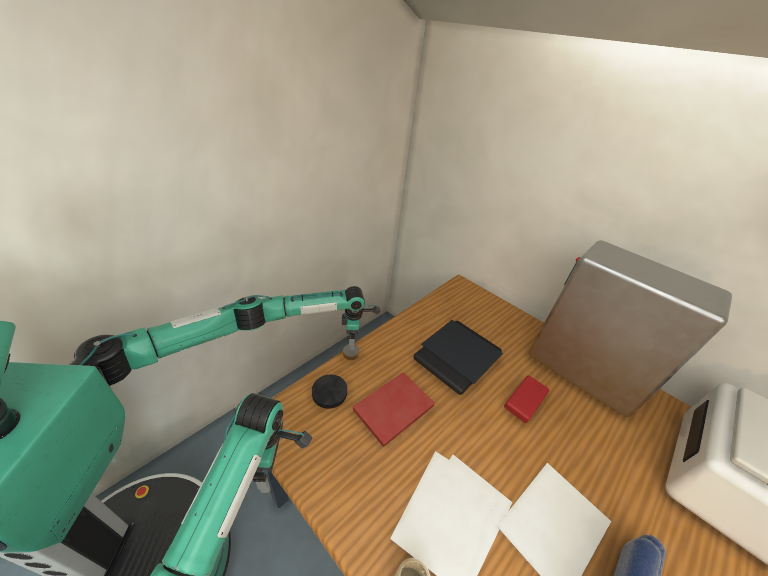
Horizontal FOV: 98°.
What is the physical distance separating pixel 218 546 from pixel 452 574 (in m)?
0.668

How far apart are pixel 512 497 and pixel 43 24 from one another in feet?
5.918

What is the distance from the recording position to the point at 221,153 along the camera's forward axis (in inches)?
48.53

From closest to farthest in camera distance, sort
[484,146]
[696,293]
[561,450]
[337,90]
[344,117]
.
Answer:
1. [696,293]
2. [561,450]
3. [337,90]
4. [344,117]
5. [484,146]

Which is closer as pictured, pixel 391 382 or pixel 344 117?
pixel 391 382

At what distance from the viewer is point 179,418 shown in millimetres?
1727

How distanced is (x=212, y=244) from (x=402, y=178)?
117.9cm

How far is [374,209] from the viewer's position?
2.020m

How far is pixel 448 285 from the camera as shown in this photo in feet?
6.257

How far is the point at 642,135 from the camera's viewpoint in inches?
47.95

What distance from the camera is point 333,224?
183.3 centimetres

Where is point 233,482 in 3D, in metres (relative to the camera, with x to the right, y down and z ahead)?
(-0.263, 0.339, 0.584)

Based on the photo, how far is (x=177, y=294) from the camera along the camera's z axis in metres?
1.382

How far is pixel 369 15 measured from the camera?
1.381 m

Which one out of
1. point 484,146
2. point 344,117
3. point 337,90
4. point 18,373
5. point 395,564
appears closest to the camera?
point 18,373

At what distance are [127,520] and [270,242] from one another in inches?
49.23

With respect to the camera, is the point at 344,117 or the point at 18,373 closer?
the point at 18,373

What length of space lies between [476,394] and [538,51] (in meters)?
1.398

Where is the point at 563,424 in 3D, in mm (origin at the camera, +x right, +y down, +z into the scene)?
(690, 525, 1286)

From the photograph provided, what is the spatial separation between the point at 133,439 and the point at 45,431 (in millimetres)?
1124

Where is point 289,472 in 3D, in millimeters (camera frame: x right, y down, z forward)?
(-301, 587, 1063)

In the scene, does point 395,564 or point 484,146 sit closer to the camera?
point 395,564

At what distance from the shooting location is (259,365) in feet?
6.466
